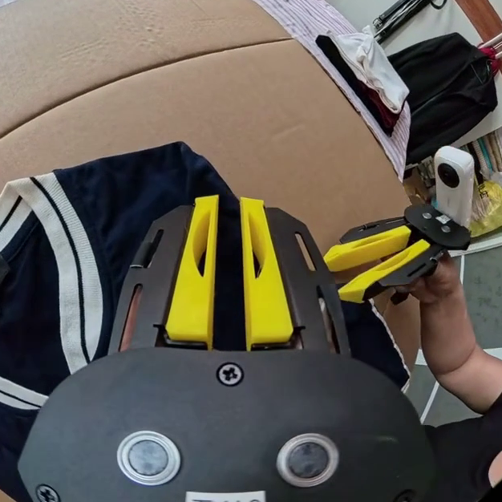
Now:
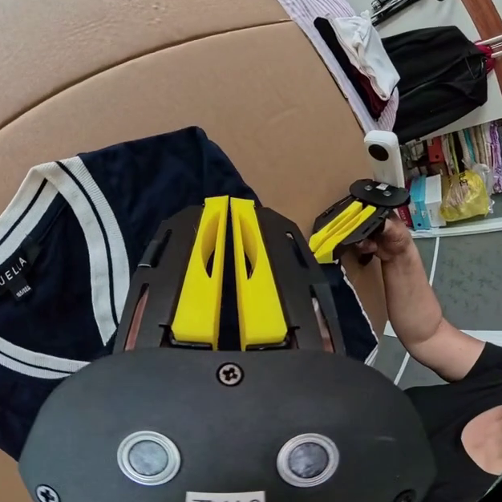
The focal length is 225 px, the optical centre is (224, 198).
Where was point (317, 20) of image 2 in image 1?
[319, 38]
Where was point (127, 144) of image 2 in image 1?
[107, 160]
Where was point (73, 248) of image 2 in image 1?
[43, 270]
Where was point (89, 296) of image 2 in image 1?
[57, 326]
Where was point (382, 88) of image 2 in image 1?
[392, 101]
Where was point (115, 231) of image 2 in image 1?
[87, 255]
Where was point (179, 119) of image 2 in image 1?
[170, 134]
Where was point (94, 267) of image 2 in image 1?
[63, 294]
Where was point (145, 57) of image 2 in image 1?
[136, 75]
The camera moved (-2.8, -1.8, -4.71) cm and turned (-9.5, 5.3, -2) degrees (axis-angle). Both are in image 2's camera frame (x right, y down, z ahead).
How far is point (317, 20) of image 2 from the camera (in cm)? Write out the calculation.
In image 1: (319, 38)
Lens distortion: too large to triangulate
Depth ≈ 59.1 cm
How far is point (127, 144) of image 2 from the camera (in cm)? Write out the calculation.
In image 1: (107, 160)
Lens distortion: too large to triangulate
Depth ≈ 24.9 cm
